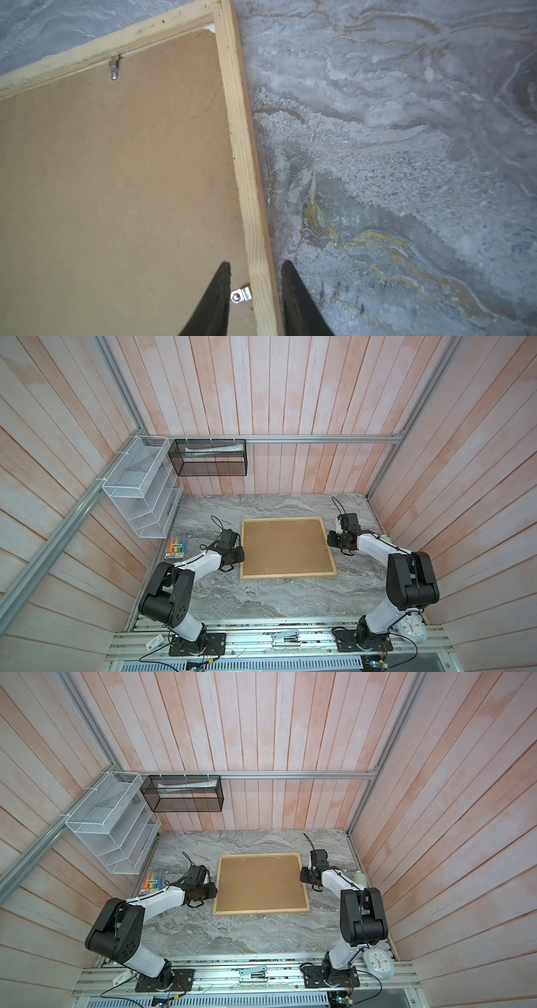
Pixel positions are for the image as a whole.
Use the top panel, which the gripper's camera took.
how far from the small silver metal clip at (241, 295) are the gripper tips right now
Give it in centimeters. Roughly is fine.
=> About 6cm straight-line.
